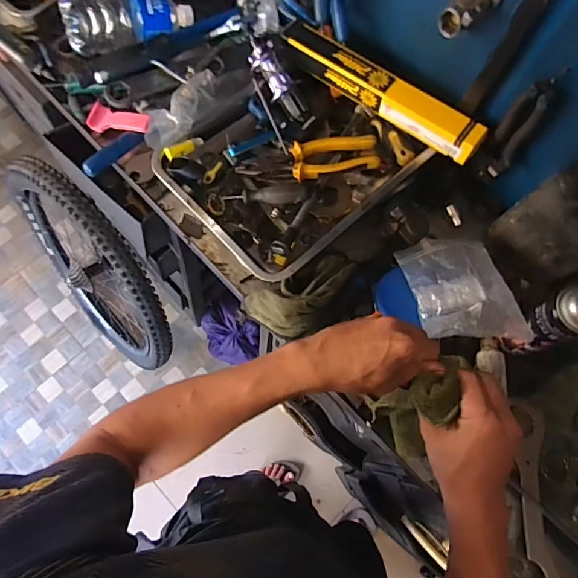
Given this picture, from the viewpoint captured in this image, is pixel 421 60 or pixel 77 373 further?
pixel 77 373

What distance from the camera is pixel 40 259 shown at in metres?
1.562

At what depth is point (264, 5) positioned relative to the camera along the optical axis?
2.576 ft

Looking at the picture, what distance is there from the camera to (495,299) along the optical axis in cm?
61.2

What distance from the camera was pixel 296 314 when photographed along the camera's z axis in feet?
1.929

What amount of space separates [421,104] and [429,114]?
1.9 cm

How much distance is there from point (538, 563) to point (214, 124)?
2.590 feet

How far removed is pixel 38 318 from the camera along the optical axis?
1482 mm

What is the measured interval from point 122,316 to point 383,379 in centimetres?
117.1

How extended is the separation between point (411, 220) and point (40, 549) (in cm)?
63.3

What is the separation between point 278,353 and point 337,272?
26.7cm

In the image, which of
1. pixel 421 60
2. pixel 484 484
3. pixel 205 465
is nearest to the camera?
pixel 484 484

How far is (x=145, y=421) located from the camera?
1.247 ft

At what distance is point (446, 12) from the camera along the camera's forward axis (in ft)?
1.857

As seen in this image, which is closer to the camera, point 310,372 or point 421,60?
point 310,372

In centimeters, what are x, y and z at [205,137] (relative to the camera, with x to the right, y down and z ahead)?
(-13.4, -23.9, 68.8)

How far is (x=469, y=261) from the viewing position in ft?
2.092

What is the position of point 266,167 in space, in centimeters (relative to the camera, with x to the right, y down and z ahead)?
(-3.5, -18.0, 64.9)

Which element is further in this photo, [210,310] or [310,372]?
[210,310]

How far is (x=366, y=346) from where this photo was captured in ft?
1.291

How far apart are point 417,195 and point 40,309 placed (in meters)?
1.371

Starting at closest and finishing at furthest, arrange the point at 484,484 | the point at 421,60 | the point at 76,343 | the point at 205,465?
1. the point at 484,484
2. the point at 421,60
3. the point at 205,465
4. the point at 76,343

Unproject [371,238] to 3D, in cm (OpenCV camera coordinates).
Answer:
(13.6, -8.3, 72.0)
